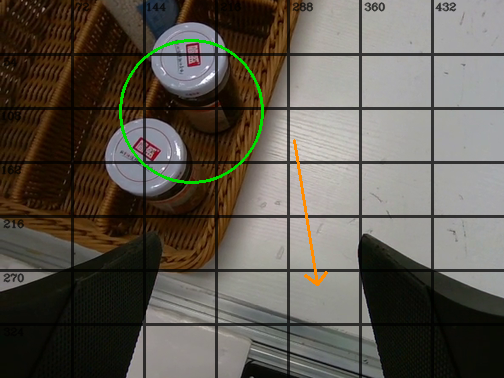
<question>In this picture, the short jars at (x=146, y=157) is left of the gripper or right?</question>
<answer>left</answer>
